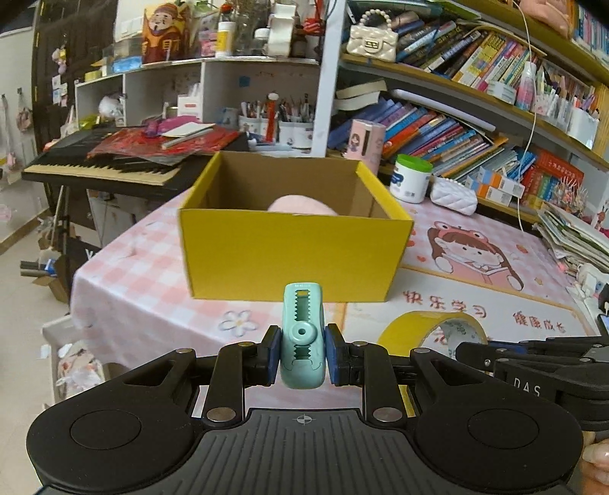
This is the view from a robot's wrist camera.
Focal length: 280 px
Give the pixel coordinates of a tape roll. [427, 330]
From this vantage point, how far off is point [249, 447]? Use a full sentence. Relative to the camera, point [249, 447] sits at a depth of 4.9 cm.
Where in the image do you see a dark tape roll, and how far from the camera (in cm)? I can't answer that: there isn't a dark tape roll in the photo.
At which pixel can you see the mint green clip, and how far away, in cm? [303, 334], 13.3 cm
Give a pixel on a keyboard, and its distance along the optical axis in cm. [102, 170], 61.0 cm
